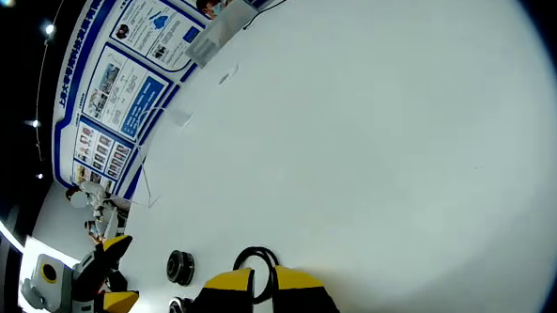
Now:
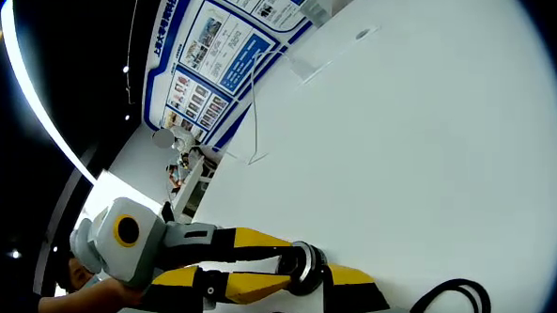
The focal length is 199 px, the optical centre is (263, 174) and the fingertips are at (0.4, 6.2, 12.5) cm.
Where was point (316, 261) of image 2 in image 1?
[184, 261]
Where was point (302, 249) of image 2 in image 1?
[176, 255]
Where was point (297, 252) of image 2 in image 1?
[173, 258]
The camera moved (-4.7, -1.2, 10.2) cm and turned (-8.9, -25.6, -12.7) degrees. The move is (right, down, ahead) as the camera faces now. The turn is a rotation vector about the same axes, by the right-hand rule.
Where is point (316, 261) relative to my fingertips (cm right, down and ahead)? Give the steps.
Match in image 1: (184, 261)
Lens distortion: too large to triangulate
Depth by eye ≈ 12.9 cm
Right of the camera ≈ 3.8 cm
Down from the camera ≈ 6.2 cm
From the fingertips = (right, down, depth) - fingertips = (3.8, 6.2, 12.9) - (0.4, 6.2, 12.5) = (3.4, 0.0, 0.4) cm
Between the fingers? maybe
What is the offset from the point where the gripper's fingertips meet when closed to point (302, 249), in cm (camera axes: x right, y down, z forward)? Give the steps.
Match in image 1: (176, 255)
Lens distortion: too large to triangulate
Depth by eye ≈ 13.9 cm
Right of the camera ≈ 3.0 cm
Down from the camera ≈ 5.6 cm
From the fingertips = (right, down, depth) - fingertips = (3.0, 5.6, 13.9) - (0.4, 6.2, 12.5) = (2.6, -0.6, 1.4) cm
Between the fingers? maybe
